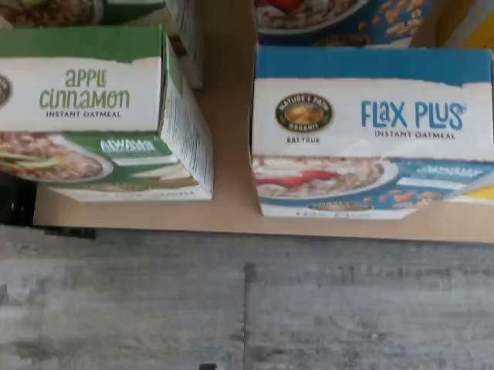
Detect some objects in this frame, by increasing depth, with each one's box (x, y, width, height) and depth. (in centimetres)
- blue oatmeal box: [251, 46, 243, 173], 23.7 cm
- green oatmeal box: [0, 25, 213, 177], 24.8 cm
- blue oatmeal box: [254, 0, 179, 47], 34.9 cm

